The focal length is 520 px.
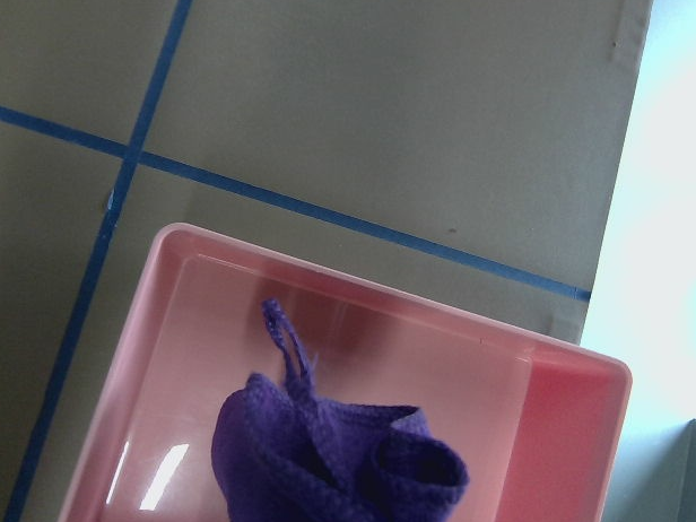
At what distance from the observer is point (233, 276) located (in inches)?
15.69

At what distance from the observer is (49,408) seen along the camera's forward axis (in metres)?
0.367

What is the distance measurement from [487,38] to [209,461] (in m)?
0.419

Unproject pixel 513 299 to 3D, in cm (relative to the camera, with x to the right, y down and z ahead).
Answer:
(14.4, 3.4, 45.6)

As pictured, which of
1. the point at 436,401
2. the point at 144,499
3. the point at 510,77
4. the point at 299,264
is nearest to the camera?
the point at 299,264

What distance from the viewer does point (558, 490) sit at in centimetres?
38.5

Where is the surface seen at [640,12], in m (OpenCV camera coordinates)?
(0.281, -0.238, 0.502)

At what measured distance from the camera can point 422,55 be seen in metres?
0.447

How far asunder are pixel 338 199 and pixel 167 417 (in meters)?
0.211

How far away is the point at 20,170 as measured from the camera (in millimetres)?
370

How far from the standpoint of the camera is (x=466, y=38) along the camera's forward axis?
45.8cm

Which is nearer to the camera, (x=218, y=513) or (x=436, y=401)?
(x=218, y=513)

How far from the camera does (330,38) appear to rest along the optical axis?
0.428 meters

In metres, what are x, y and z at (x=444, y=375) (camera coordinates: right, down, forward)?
(0.080, 0.095, 0.432)

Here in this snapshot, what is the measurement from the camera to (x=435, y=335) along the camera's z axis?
0.432 metres

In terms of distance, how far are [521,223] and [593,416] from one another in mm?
169

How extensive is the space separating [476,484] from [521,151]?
287 mm

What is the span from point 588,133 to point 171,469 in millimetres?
453

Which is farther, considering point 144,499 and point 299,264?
point 144,499

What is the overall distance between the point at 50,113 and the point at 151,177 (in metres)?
0.083

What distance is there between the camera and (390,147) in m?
0.436

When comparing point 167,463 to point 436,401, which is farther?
point 436,401

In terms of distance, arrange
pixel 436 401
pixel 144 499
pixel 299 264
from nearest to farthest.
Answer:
pixel 299 264 < pixel 144 499 < pixel 436 401
